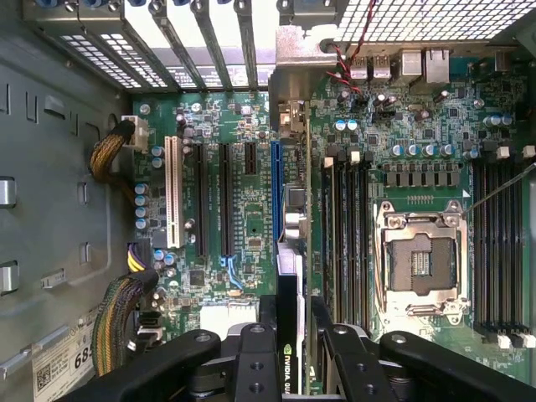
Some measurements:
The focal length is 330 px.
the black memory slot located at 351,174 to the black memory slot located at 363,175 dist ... 1 cm.
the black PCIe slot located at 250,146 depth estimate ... 26 cm.
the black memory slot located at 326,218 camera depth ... 27 cm.
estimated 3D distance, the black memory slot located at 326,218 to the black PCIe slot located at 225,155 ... 9 cm.
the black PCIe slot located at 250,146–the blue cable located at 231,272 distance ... 10 cm.
